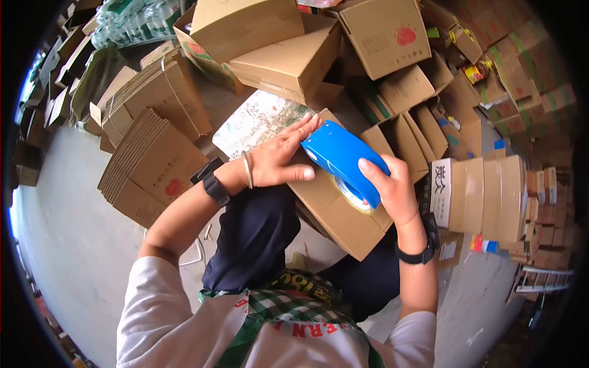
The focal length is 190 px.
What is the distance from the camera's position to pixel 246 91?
30.87 inches

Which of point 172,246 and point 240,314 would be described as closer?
point 240,314

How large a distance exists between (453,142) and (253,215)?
111.3 cm

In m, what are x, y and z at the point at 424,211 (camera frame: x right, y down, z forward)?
(0.532, 0.129, 0.667)

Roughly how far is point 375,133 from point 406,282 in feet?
1.759

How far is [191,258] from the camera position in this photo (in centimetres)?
67.4

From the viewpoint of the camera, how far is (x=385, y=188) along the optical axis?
0.761 ft

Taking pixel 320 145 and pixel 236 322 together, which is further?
pixel 320 145

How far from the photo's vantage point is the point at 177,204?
24.7 cm

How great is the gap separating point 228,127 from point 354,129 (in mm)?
591

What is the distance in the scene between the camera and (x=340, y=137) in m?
0.269

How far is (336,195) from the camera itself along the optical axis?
13.24 inches

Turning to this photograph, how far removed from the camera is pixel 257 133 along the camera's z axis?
576 mm

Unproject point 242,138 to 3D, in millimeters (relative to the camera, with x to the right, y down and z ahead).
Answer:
(-176, -132, 564)

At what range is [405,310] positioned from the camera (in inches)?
9.85

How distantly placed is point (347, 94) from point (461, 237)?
2.895 ft

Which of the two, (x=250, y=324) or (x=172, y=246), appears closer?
(x=250, y=324)

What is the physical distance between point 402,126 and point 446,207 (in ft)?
1.196

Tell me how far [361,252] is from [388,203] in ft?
0.478

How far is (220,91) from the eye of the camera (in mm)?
751

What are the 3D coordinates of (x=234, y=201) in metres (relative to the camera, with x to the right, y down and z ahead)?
(-0.115, 0.037, 0.327)
